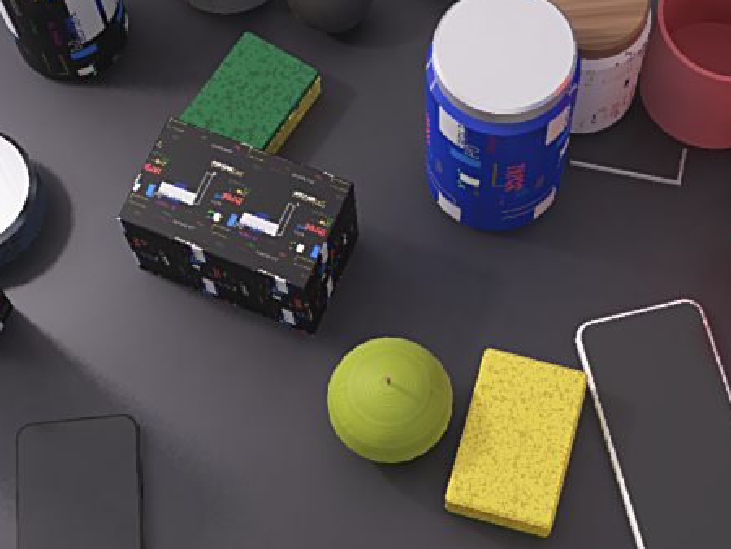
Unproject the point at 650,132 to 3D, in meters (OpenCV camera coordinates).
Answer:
(0.177, -0.088, 0.983)

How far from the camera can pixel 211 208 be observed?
0.889 meters

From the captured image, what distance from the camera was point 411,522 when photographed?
897 millimetres

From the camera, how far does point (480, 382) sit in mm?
894

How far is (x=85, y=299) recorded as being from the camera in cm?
95.5

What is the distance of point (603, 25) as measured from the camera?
35.09 inches

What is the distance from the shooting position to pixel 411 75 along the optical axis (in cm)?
100.4

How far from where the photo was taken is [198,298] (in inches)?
37.51

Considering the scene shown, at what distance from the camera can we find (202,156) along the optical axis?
2.957 feet

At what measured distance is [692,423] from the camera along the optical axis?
2.967ft
